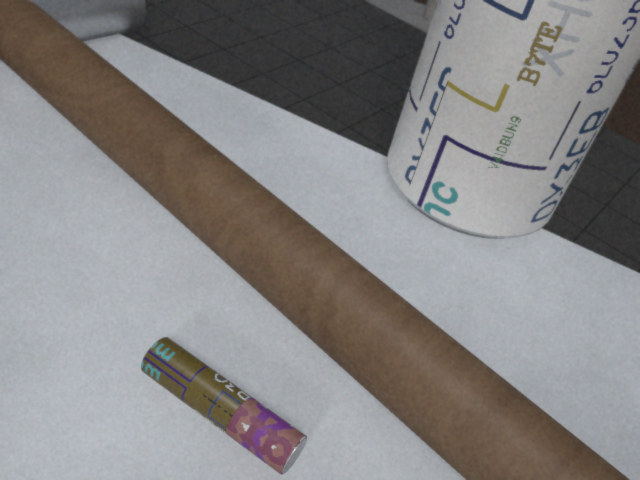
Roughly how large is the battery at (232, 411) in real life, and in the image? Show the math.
Actual span ≈ 4.4 cm
Endpoints: (148, 351), (297, 457)
Apparent span = √((297 - 148)² + (457 - 351)²) = 183 px
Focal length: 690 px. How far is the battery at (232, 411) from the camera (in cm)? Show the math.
Depth = focal length × actual span / apparent span = 690 × 4.4 / 183 = 16.6 cm
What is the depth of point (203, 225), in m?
0.198
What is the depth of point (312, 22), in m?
0.356
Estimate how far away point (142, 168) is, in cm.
21.0
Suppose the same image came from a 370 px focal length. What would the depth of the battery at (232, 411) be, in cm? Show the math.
Depth = focal length × actual span / apparent span = 370 × 4.4 / 183 = 8.9 cm
